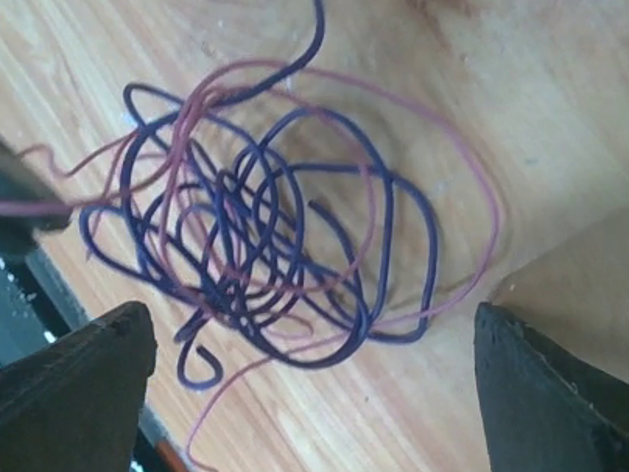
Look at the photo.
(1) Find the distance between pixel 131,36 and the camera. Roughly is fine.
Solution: 19 cm or so.
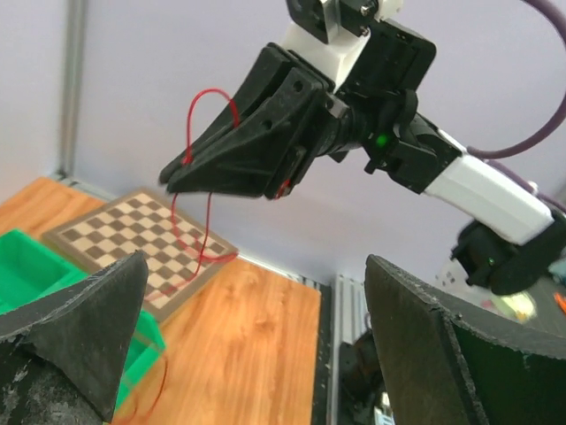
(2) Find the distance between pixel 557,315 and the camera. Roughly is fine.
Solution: 298 cm or so.
